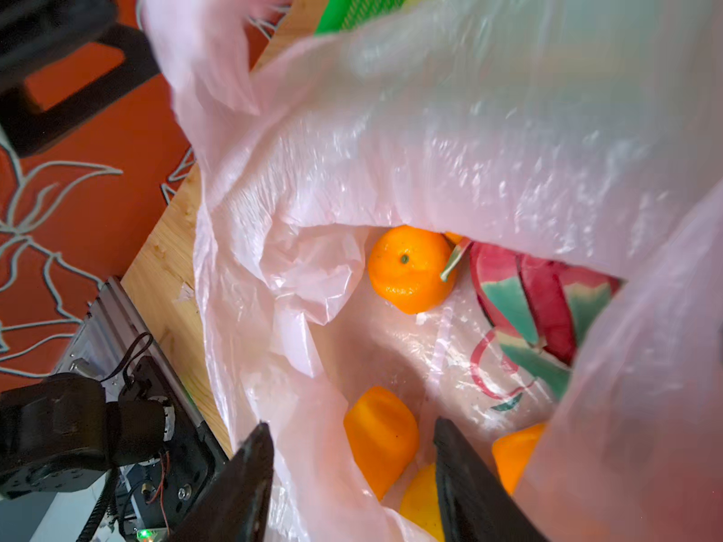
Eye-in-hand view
<question>Which direction should a lid resting on the mandarin at (x=410, y=268) be shifted in the image to cover the dragon fruit at (x=541, y=301) instead, right or left?</question>
<answer>Right.</answer>
<question>Which piece, left or right, would the mandarin at (x=410, y=268) land in if the picture were sliced top to bottom at a point between the mandarin at (x=410, y=268) and the dragon fruit at (x=541, y=301)?</question>
<answer>Left.</answer>
<question>Suppose you skip the mandarin at (x=410, y=268) except when it is nearer the camera than the dragon fruit at (x=541, y=301). Do you skip the mandarin at (x=410, y=268)?</question>
<answer>Yes.</answer>
<question>If the mandarin at (x=410, y=268) and the dragon fruit at (x=541, y=301) were towed in a line straight toward the camera, would the dragon fruit at (x=541, y=301) be in front?</question>
<answer>Yes.</answer>
